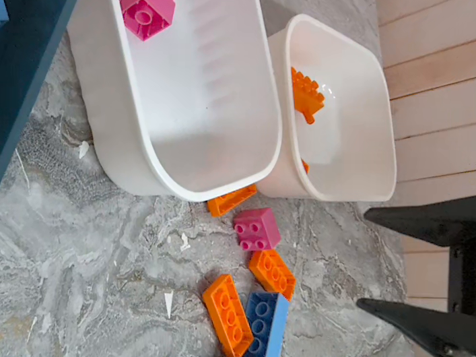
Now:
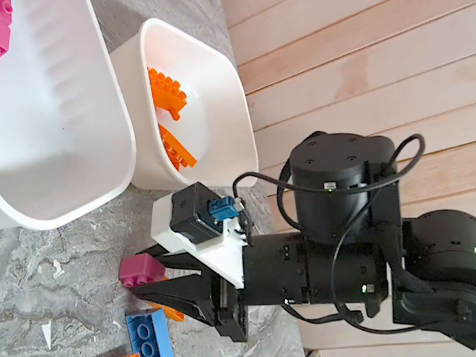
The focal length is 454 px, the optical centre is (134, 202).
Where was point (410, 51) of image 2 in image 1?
out of view
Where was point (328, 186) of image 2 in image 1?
moved
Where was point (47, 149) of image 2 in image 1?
[188, 125]
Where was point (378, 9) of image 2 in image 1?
out of view
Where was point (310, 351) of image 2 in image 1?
out of view
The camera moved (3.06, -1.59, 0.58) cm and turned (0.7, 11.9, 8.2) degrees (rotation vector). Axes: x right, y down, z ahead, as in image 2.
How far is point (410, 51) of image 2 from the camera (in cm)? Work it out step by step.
In image 1: out of view, so can't triangulate
Depth by eye ≈ 71.5 cm
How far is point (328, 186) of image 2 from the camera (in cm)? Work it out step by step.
In image 1: it moved, so can't triangulate
Depth by eye ≈ 31.2 cm
